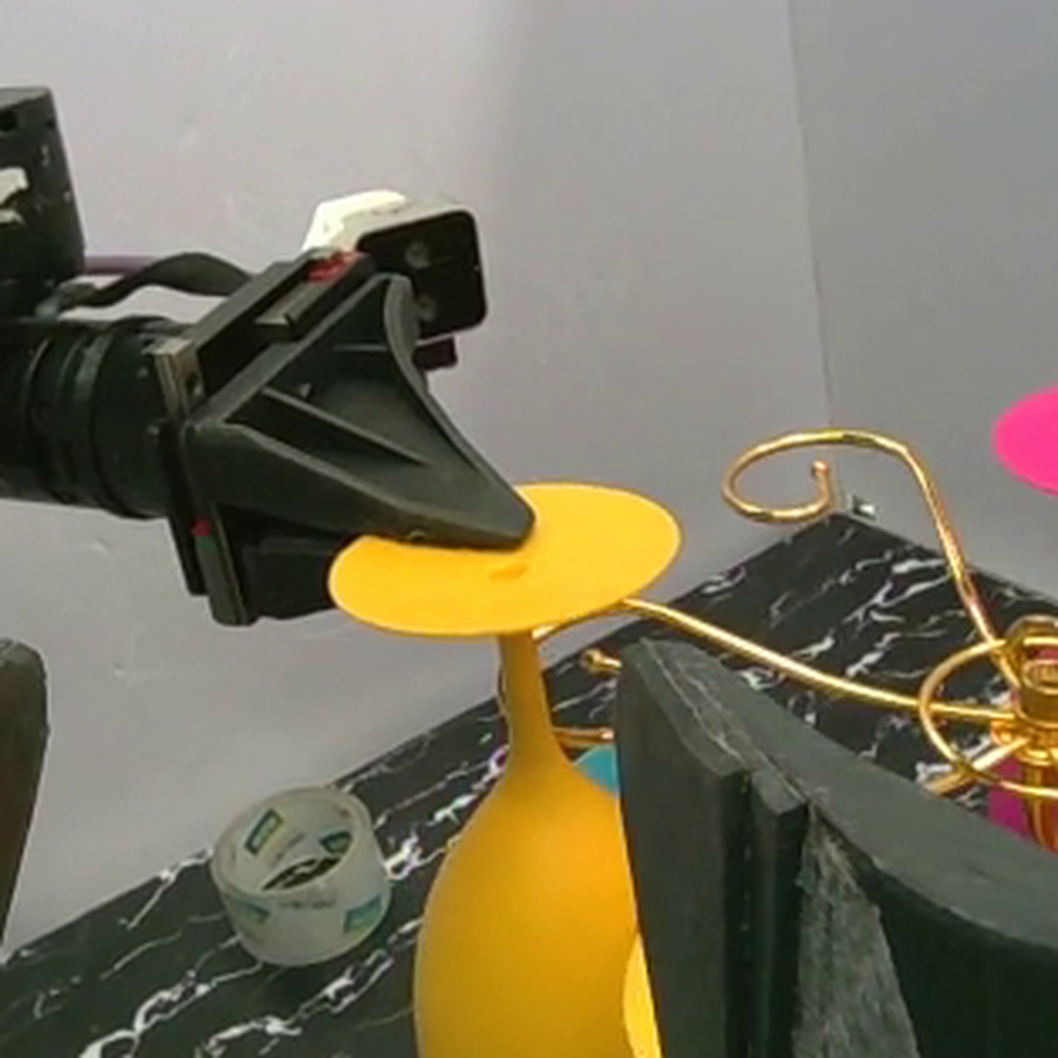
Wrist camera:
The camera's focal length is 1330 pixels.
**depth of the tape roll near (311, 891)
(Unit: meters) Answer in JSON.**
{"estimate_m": 0.717}

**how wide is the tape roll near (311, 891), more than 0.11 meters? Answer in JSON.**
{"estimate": false}

